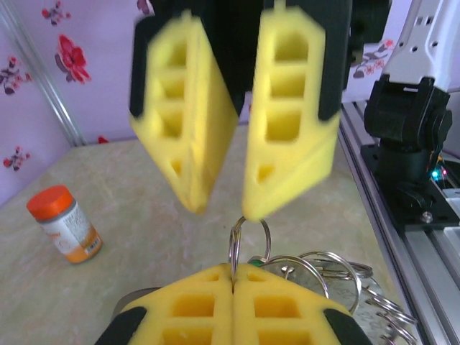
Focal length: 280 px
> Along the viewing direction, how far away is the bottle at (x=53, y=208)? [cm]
35.9cm.
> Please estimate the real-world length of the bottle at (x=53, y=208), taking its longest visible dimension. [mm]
114mm.
